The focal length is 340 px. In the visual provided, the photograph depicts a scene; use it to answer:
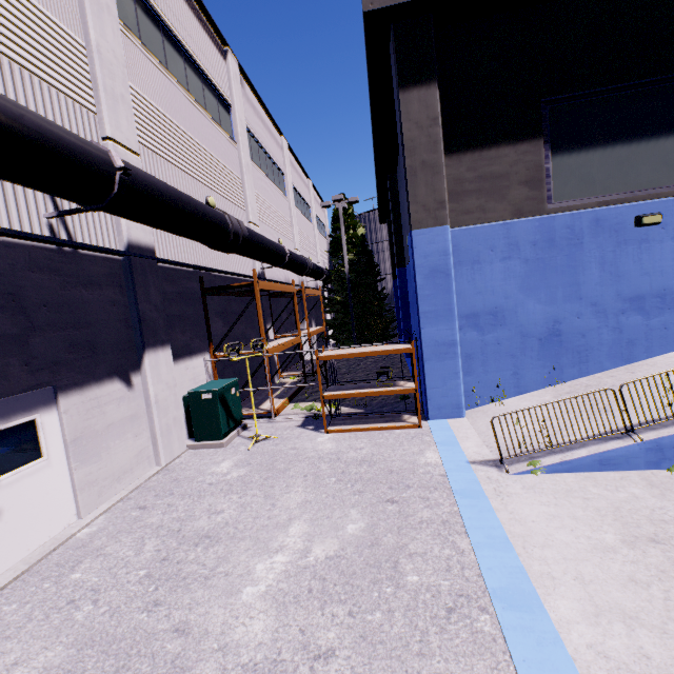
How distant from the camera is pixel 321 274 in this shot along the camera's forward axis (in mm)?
24203

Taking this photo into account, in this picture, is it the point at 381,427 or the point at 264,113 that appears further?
the point at 264,113

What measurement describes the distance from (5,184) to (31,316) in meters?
2.12

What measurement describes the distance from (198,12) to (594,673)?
19.4 meters

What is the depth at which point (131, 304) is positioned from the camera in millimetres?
7738

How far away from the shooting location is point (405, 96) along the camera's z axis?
8.34 meters

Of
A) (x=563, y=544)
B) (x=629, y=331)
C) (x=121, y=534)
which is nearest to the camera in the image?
(x=563, y=544)

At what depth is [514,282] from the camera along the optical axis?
8.91 meters

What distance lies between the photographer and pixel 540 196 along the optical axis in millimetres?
8602

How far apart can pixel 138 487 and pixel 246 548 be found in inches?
146

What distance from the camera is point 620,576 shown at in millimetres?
3725

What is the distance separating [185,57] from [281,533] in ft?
48.8

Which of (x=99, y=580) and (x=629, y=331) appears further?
(x=629, y=331)

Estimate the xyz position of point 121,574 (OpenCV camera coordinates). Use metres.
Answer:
(-3.00, 3.31, 4.70)

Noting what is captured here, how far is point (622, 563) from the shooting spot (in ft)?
12.7

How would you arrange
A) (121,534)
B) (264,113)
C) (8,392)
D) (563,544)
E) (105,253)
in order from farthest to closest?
(264,113) → (105,253) → (121,534) → (8,392) → (563,544)

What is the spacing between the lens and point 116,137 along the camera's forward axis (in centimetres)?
759

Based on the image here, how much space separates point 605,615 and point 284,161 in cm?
2494

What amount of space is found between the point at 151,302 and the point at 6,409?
3616 mm

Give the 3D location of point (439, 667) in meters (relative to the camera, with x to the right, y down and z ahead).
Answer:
(0.93, 3.00, 3.07)

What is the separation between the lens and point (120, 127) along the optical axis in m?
7.75

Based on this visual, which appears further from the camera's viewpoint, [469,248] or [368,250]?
[368,250]

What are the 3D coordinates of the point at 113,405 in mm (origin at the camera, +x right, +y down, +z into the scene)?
(-4674, 1441, 7039)
